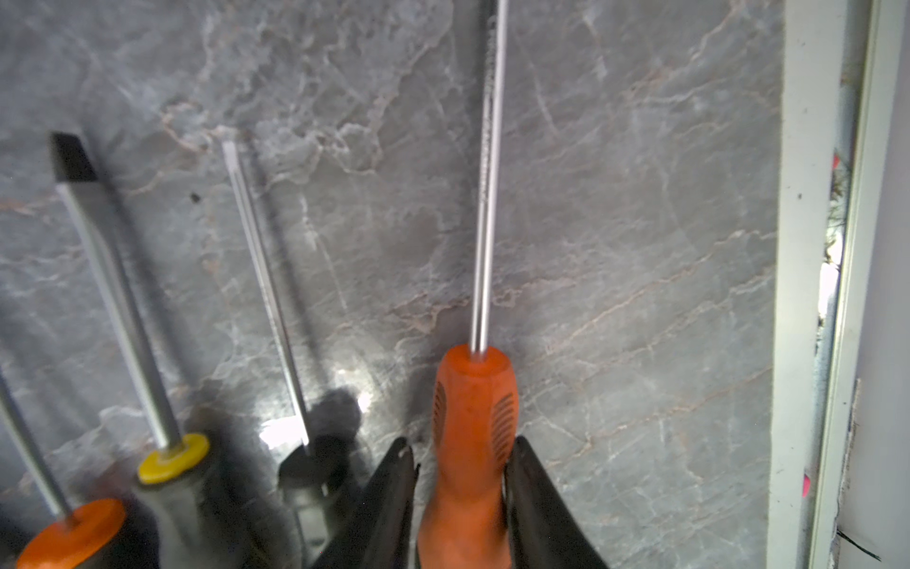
Q: Which way and how far, horizontally and vertically, to line the fingers up with the orange handle @ (x=473, y=394)? Answer in centimetres. Roughly is fine. Write numbers in words.
A: zero centimetres right and three centimetres up
